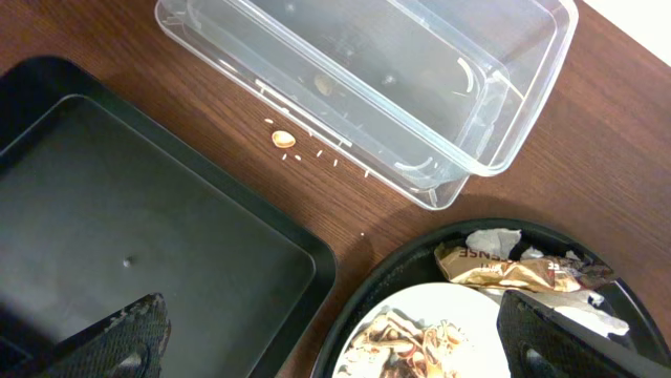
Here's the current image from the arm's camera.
Q1. Suppose the gold wrapper gets bumped leftward in the photo. Does that move it toward the centre?
A1. Yes.

Q2. A person stands in front of the camera, facing it. Which of their hands, left or right, is farther from the black rectangular tray at pixel (131, 222)?
A2. Left.

Q3. Hooking the black rectangular tray at pixel (131, 222) and towing it leftward across the picture would take it which way, toward the centre or away from the centre?
A3. Away from the centre.

